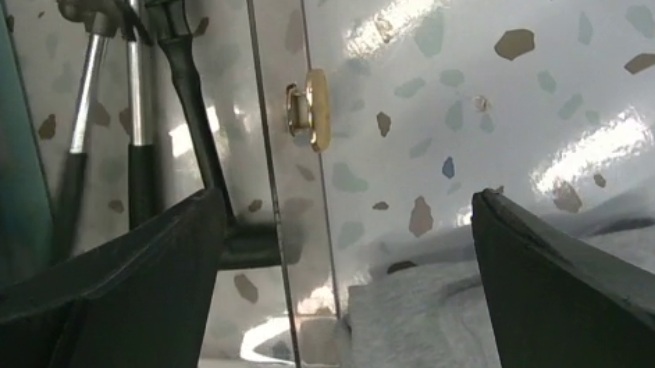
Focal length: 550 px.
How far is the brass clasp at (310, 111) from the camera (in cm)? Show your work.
Physical size ≈ 2.0 cm
Endpoints: (287, 111), (330, 111)
Size in pixels = 330 - 287 = 43 px
Distance = focal length · physical size / size in pixels = 550 · 2.0 / 43 = 25.6 cm
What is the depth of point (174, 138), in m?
0.322
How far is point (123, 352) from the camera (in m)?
0.087
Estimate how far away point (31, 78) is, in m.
0.338
